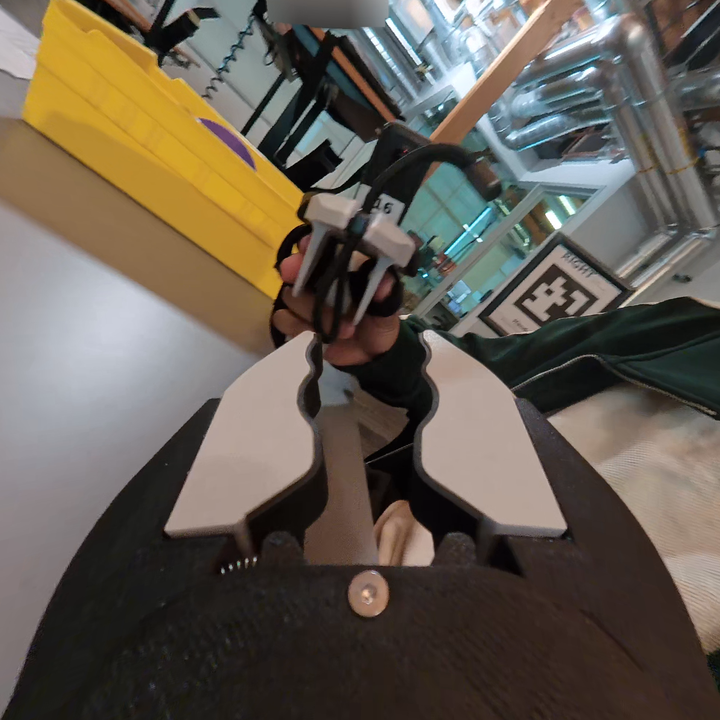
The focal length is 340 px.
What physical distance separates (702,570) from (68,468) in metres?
0.336

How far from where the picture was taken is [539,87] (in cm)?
262.5

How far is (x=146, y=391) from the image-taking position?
0.195m

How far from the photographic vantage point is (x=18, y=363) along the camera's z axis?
15.7cm

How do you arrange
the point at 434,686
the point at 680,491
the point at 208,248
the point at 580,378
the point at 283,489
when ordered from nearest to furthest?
1. the point at 434,686
2. the point at 283,489
3. the point at 680,491
4. the point at 580,378
5. the point at 208,248

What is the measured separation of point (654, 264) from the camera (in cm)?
261.7

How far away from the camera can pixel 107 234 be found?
0.278m

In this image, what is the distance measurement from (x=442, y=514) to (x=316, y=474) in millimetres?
27

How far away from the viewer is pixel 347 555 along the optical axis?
20.8 centimetres

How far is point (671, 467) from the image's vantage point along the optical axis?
0.791 ft

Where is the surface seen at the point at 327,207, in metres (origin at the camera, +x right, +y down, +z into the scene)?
(-0.015, -0.071, 0.162)

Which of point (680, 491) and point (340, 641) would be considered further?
point (680, 491)

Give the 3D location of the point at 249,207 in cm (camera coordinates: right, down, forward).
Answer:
(-11.3, -15.7, 35.9)

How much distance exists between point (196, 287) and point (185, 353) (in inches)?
4.02

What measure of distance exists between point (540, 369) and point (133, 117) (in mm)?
470

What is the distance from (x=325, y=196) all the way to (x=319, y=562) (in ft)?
0.646

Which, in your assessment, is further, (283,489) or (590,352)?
(590,352)

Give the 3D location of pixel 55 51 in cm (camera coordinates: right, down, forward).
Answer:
(-24.2, -24.6, 28.5)

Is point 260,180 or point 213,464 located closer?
point 213,464

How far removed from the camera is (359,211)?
6.36 inches

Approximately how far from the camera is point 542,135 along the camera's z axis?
3232 millimetres

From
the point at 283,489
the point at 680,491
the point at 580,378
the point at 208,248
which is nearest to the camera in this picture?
the point at 283,489

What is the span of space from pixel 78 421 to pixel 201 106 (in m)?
0.487
